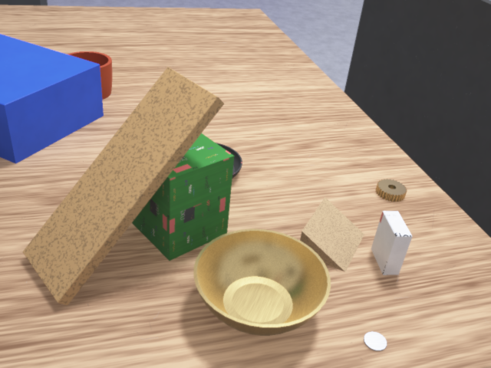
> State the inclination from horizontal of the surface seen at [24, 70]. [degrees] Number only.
0
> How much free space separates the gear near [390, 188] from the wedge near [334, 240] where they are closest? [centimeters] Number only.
8.4
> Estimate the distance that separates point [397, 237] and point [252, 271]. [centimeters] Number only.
15.0
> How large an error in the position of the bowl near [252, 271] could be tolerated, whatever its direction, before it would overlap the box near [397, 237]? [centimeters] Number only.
8.1
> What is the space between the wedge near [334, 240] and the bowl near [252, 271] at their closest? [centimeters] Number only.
3.0
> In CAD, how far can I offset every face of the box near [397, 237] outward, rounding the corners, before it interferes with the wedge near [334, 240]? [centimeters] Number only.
1.4
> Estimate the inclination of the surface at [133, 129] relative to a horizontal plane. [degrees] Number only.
44
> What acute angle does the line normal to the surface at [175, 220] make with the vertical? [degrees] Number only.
90
